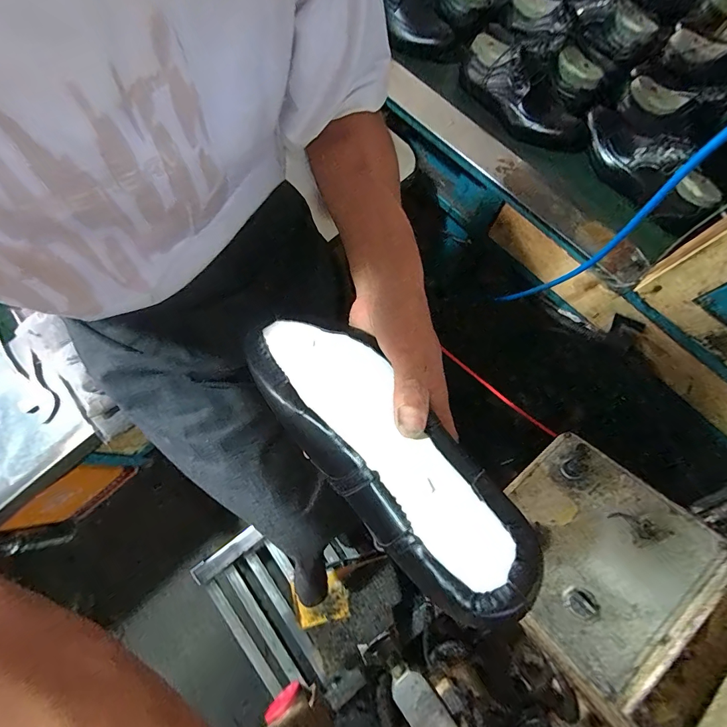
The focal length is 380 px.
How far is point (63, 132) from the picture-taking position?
0.200 metres

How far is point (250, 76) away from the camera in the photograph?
0.269 m

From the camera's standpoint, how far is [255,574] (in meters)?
0.967

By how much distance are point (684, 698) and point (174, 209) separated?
26.62 inches

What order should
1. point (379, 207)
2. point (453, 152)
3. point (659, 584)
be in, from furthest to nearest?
1. point (453, 152)
2. point (659, 584)
3. point (379, 207)

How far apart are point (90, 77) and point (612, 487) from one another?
0.646 meters

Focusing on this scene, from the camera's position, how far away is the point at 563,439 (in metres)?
0.559

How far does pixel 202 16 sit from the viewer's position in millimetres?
217

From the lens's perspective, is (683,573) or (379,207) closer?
(379,207)

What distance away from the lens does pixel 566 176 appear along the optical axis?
761mm

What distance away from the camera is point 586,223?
0.720 meters

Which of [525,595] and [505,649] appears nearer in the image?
[525,595]

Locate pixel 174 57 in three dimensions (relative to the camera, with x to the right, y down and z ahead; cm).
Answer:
(-10.8, -17.4, 21.9)

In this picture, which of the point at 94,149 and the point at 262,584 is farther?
the point at 262,584

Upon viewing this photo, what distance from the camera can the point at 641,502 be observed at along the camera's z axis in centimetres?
49.4

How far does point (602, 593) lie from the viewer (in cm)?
45.5

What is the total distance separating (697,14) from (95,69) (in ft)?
4.001

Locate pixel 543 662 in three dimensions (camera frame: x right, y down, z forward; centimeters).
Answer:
(37.4, 62.2, 79.9)

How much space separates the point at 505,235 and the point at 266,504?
692 mm

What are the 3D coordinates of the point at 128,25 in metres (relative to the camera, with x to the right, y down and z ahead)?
(-0.117, -0.168, 0.191)

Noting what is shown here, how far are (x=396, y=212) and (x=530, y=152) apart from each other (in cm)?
58.1

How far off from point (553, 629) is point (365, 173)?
538 millimetres

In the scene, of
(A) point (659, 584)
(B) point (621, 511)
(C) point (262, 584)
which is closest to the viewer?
(A) point (659, 584)
